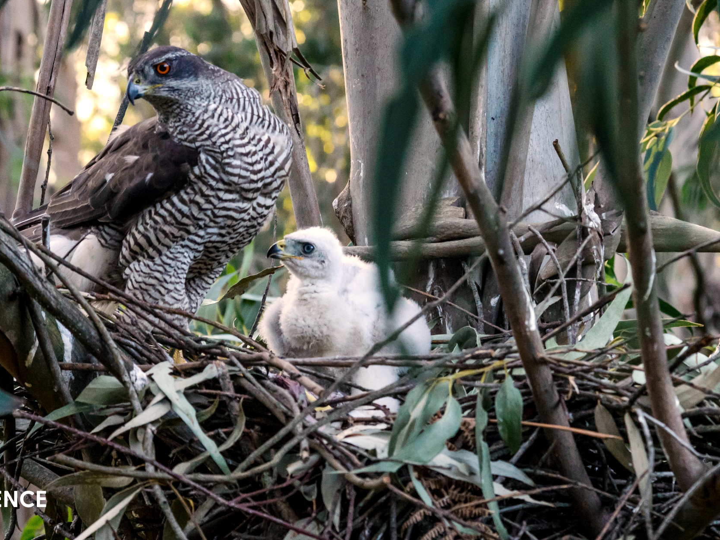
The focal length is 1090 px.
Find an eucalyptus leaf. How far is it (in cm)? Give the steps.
Pixel: (188, 408)
Edge pixels: (161, 362), (226, 473)
Size in the image = √((226 − 161)² + (473 − 362)²) = 129 px
Actual size ≈ 19.7 cm
Depth = focal length × actual size / size in the image = 1090 × 19.7 / 129 = 166.5 cm
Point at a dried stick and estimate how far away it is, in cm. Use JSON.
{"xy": [648, 274], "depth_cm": 129.2}
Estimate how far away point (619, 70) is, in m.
1.071
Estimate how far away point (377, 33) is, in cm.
230.9
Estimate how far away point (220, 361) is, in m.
1.731
